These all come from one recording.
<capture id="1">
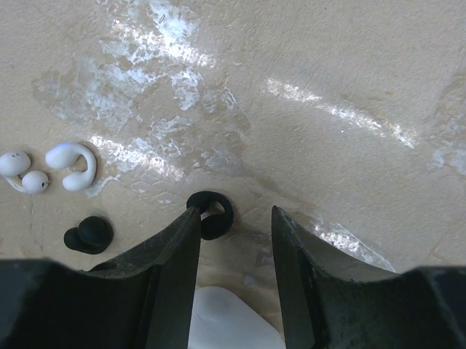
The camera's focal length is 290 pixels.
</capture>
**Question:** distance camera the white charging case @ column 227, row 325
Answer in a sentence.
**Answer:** The white charging case @ column 227, row 325 has a depth from the camera of 149 mm.

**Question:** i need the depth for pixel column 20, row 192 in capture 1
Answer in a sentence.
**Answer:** The camera is separated from pixel column 20, row 192 in capture 1 by 175 mm.

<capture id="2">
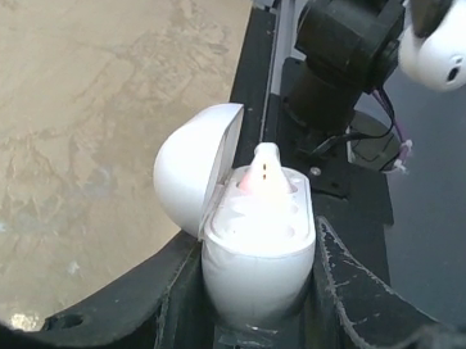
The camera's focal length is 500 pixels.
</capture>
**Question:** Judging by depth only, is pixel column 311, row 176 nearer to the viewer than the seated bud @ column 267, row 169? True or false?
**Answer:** False

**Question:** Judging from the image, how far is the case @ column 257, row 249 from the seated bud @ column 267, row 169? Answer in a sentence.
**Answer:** The segment joining the case @ column 257, row 249 and the seated bud @ column 267, row 169 has a length of 23 mm.

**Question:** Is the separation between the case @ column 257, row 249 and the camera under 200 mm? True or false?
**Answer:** True

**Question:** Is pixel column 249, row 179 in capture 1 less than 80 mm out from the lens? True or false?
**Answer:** False

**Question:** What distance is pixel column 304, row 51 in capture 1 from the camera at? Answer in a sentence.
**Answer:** The range from the camera to pixel column 304, row 51 in capture 1 is 141 mm.

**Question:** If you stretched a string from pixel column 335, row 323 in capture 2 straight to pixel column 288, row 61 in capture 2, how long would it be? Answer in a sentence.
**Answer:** The direct distance between pixel column 335, row 323 in capture 2 and pixel column 288, row 61 in capture 2 works out to 514 mm.

